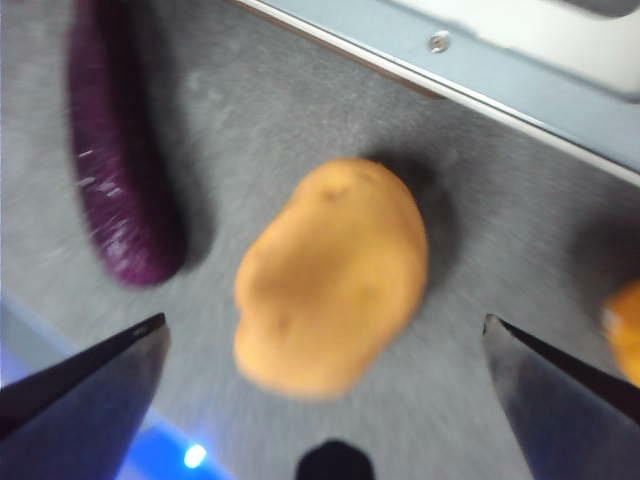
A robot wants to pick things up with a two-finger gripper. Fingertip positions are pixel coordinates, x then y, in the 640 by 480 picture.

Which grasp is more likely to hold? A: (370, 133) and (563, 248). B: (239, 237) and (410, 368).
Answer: B

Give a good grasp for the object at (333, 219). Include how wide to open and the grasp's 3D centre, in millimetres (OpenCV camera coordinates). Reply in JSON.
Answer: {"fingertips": [[259, 211], [424, 347]], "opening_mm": 85, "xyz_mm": [4, 15, 178]}

